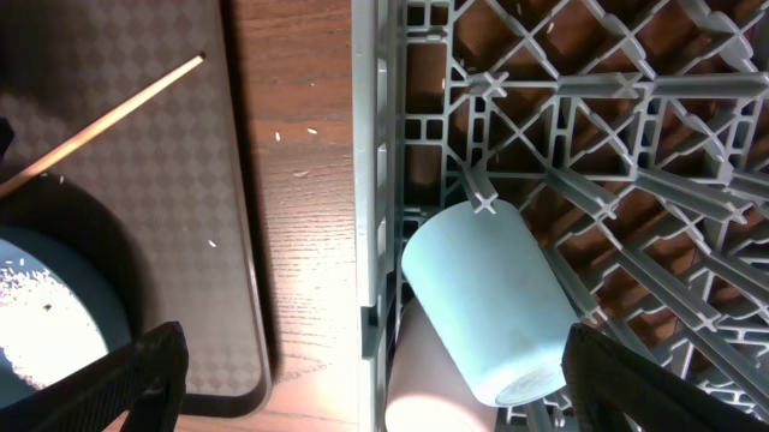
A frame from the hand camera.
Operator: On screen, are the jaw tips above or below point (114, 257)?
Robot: In the shot, the jaw tips are below point (114, 257).
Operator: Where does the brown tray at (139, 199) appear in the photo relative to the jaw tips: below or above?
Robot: In the photo, the brown tray at (139, 199) is above the jaw tips.
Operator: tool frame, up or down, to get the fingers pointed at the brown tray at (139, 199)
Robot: Move the gripper down.
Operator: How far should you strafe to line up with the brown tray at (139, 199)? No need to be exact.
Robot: About 19 cm left.
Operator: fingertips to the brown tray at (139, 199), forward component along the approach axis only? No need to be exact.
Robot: Approximately 21 cm.
